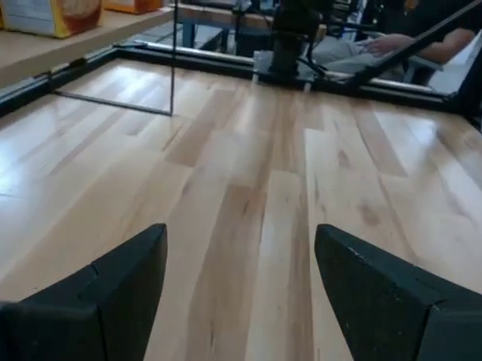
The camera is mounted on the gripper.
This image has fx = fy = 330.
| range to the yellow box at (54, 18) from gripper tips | 208 millimeters |
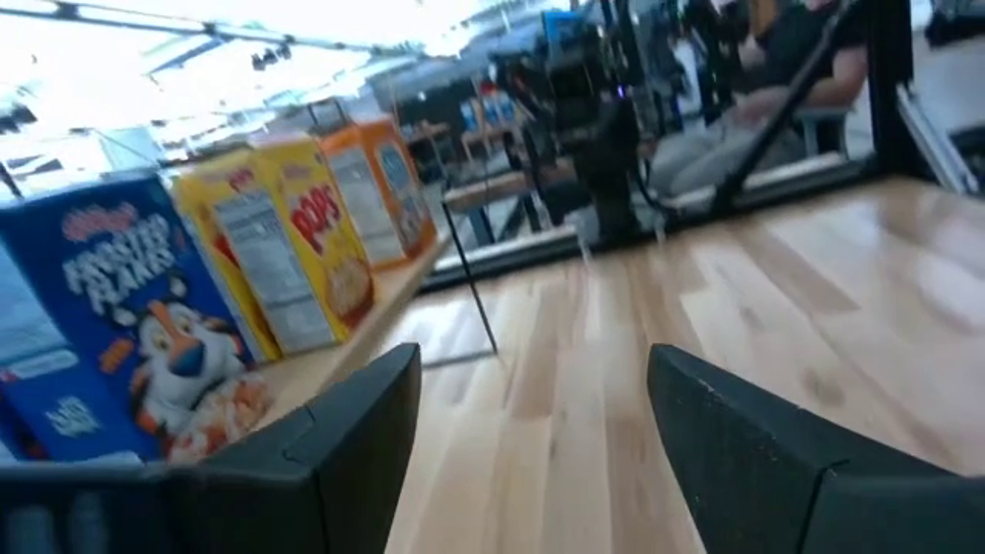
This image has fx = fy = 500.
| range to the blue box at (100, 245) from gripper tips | 172 millimeters |
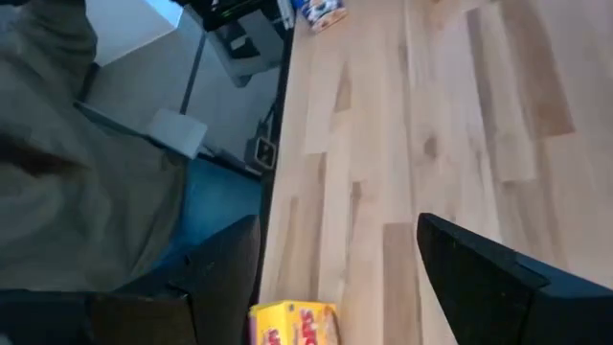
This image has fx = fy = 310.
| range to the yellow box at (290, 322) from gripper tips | 231 millimeters |
